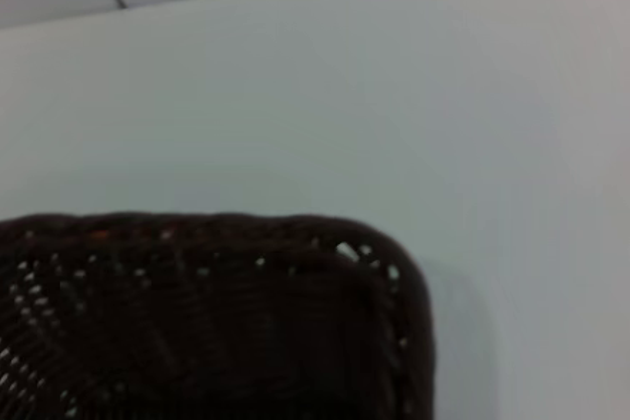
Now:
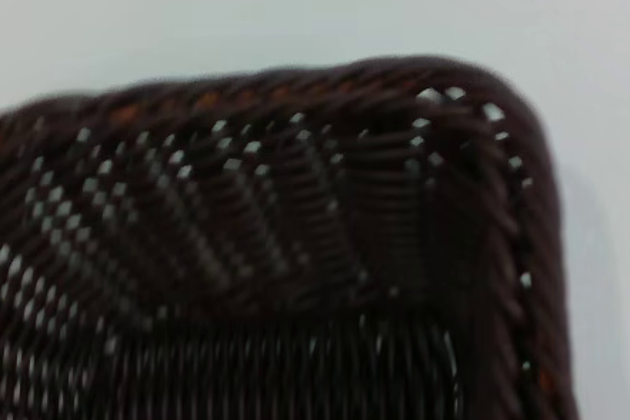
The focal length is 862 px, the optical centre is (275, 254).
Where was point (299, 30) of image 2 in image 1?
[159, 131]
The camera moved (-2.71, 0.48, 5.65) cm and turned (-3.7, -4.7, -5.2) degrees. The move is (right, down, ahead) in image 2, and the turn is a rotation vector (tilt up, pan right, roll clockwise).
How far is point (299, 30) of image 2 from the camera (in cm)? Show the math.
Same point in image 1: (159, 131)
Lens distortion: small
Without the rotation = (159, 131) rotated by (3.7, 4.7, 5.2) degrees = (244, 68)
Disparity in x = 244 − 299 = -55 px
Pixels from centre = 244 − 275 = -31 px
Depth = (focal length × move right − pixels from centre × move ahead) ÷ disparity = (862 × (-2.71) − (-31) × 5.65) ÷ (-55) = (-2336.02 − (-175.15)) ÷ (-55) = -2160.87 ÷ (-55) = 39.3 cm
